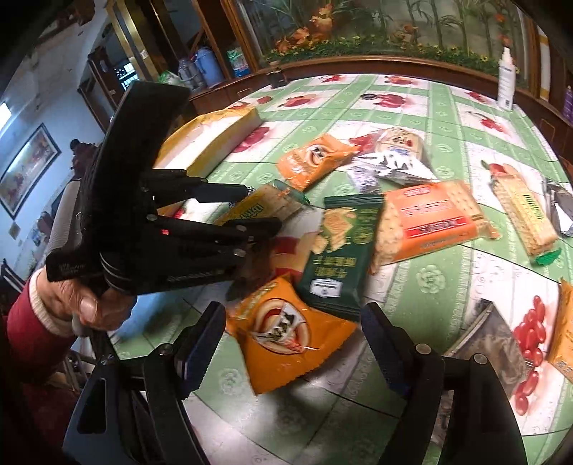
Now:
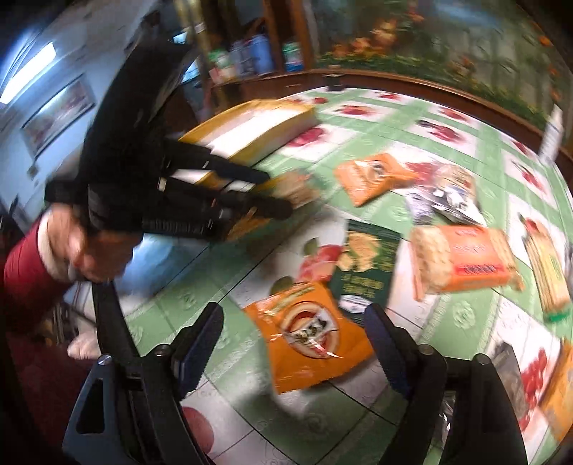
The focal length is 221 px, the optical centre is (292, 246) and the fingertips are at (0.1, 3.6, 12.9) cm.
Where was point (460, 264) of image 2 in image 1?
[412, 227]
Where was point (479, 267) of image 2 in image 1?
[437, 225]
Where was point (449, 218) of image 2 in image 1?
[397, 181]
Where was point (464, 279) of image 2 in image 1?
[420, 241]
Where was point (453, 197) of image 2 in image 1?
[395, 159]
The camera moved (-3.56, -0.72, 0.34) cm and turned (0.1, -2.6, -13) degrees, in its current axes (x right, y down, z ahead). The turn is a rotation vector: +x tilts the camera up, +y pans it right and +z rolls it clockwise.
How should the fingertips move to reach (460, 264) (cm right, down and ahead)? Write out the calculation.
In image 1: (412, 227)
Lens distortion: too large to triangulate
Depth ≈ 13.4 cm
Right of the camera ≈ 12.9 cm
Down from the camera ≈ 1.4 cm
From the fingertips = (right, down, depth) − fingertips = (12.9, 1.4, 13.4) − (0.1, 3.6, 12.9) = (12.8, -2.2, 0.5) cm
Between the fingers? no
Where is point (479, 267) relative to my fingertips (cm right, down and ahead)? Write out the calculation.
In image 1: (437, 225)
Lens distortion: too large to triangulate
Depth ≈ 12.7 cm
Right of the camera ≈ 14.8 cm
Down from the camera ≈ 1.7 cm
From the fingertips = (right, down, depth) − fingertips = (14.8, 1.7, 12.7) − (0.1, 3.6, 12.9) = (14.7, -1.9, -0.2) cm
Between the fingers? no
